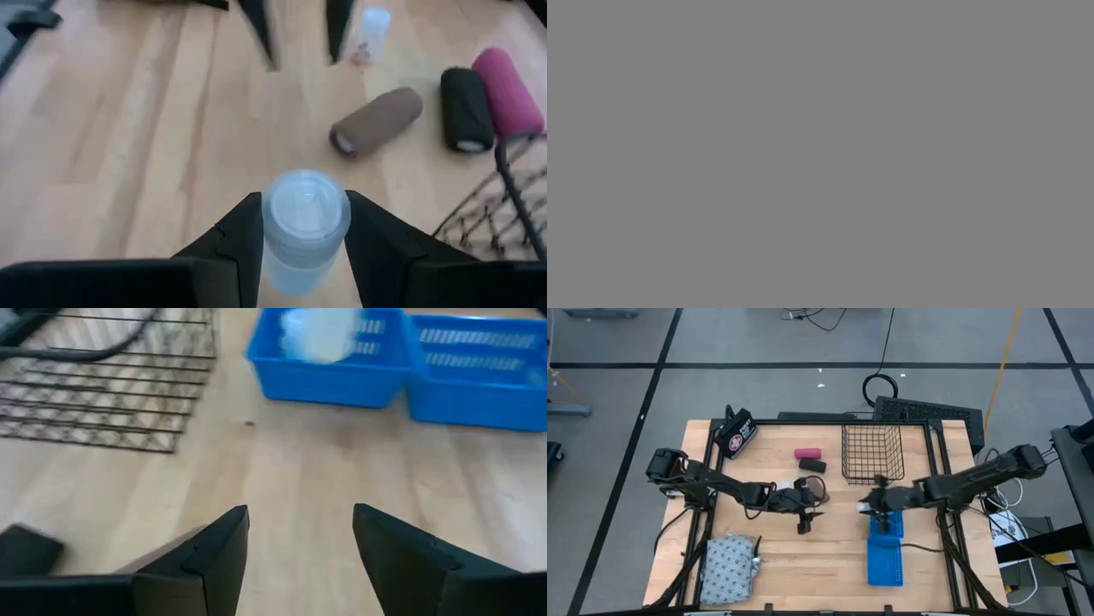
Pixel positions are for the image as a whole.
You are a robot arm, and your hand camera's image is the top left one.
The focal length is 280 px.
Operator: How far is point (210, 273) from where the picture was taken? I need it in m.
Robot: about 0.045 m
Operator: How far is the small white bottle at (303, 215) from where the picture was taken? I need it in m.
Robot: about 0.094 m
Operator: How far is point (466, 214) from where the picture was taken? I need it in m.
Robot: about 0.259 m
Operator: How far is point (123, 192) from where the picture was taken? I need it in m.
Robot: about 0.254 m
